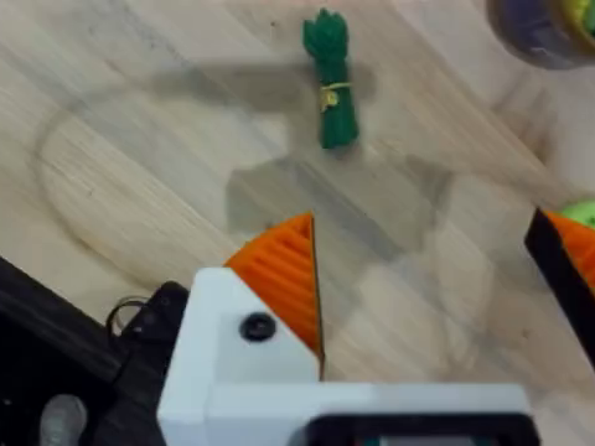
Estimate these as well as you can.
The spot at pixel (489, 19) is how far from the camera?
37.9 cm.
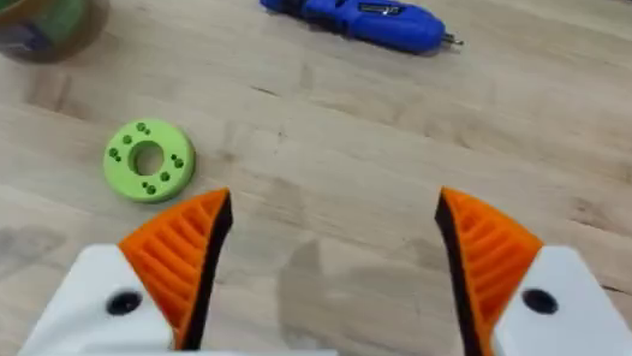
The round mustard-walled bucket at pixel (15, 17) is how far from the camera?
42.2 cm.
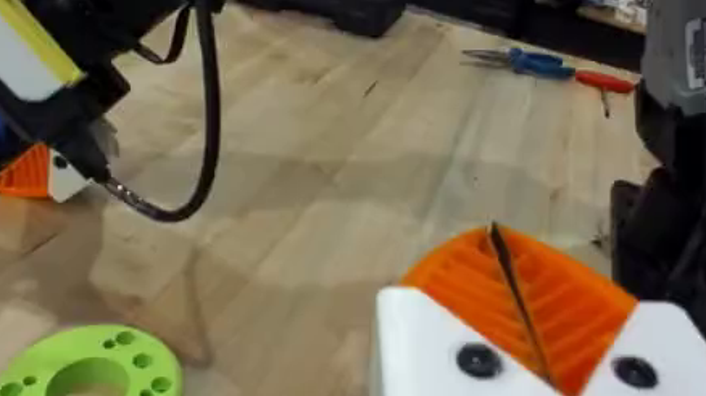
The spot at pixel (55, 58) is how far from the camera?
26.4 cm.
